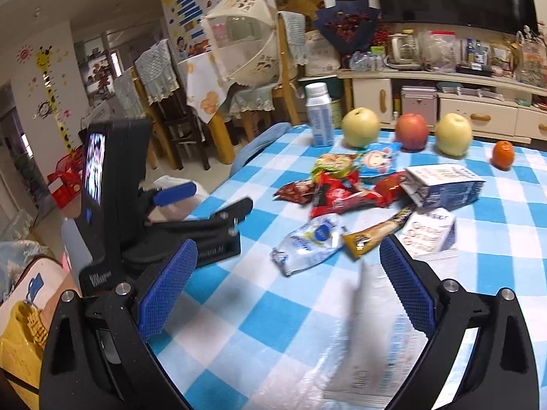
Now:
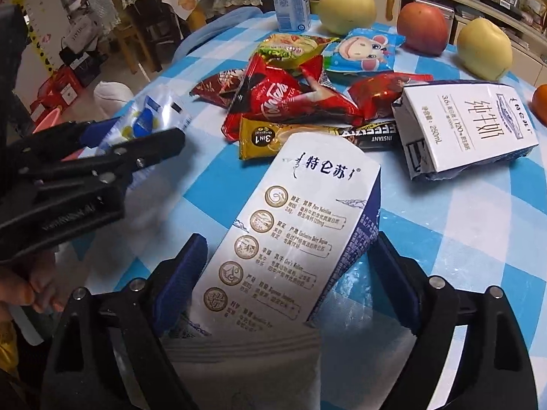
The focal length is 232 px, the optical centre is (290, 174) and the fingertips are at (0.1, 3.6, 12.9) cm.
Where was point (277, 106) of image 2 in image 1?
[341, 201]
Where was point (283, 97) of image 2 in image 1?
[343, 196]
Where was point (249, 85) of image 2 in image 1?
[323, 191]
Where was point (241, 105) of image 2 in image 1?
[321, 202]
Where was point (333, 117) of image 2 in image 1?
[369, 204]
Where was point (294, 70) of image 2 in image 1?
[342, 178]
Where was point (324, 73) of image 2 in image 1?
[359, 179]
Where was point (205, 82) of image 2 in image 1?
[285, 188]
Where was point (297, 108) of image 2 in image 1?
[351, 201]
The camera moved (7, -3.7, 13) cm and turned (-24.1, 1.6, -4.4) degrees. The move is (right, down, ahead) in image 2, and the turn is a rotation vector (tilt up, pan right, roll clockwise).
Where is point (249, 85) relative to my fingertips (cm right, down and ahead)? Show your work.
Same point in image 1: (323, 191)
Lens distortion: small
Without the rotation = (323, 191) rotated by (24.1, -1.6, 4.4) degrees = (321, 93)
Disparity in x = 321 - 249 = 72 px
Pixels from centre = 321 - 290 = 31 px
Depth = (focal length * move right - pixels from centre * move ahead) / disparity = (232 * 7 - 31 * 13) / 72 = (1624 - 403) / 72 = 1221 / 72 = 17.0 cm
Right of the camera: about -3.2 cm
Down from the camera: about -7.0 cm
From the fingertips = (right, down, depth) - fingertips = (-3.2, -7.0, 17.0) - (0.1, 3.6, 12.9) = (-3.3, -10.6, 4.1) cm
Between the fingers? no
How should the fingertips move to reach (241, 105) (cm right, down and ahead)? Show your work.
Same point in image 1: (321, 202)
Lens distortion: small
Without the rotation = (321, 202) rotated by (24.1, -1.6, 4.4) degrees = (317, 104)
Disparity in x = 317 - 241 = 76 px
Pixels from centre = 317 - 290 = 27 px
Depth = (focal length * move right - pixels from centre * move ahead) / disparity = (232 * 7 - 27 * 13) / 76 = (1624 - 351) / 76 = 1273 / 76 = 16.8 cm
Right of the camera: about -3.7 cm
Down from the camera: about -5.2 cm
From the fingertips = (right, down, depth) - fingertips = (-3.7, -5.2, 16.8) - (0.1, 3.6, 12.9) = (-3.8, -8.8, 3.9) cm
Between the fingers? no
